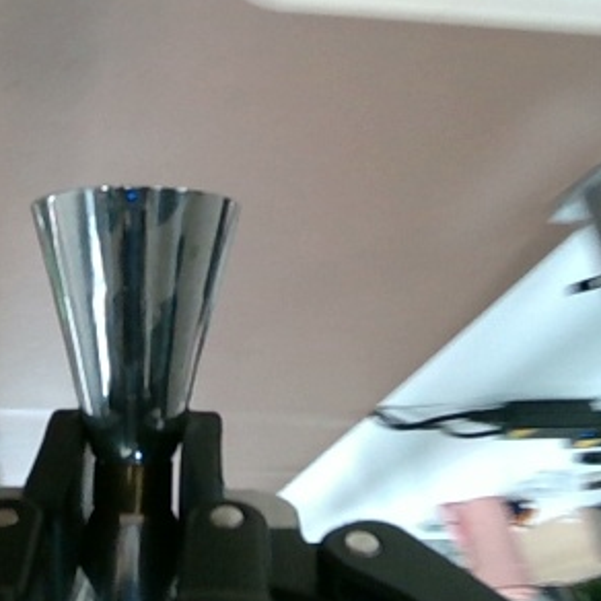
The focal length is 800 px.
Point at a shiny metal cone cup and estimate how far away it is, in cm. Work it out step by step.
Location: (132, 252)
Edges: (134, 188), (134, 462)
Size in the image = 462 - 188 = 274 px
Real size ~ 5.0 cm
Depth = focal length * real size / size in the image = 800 * 5.0 / 274 = 14.6 cm
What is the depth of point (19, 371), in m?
0.702
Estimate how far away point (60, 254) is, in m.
0.147
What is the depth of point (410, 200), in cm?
49.9
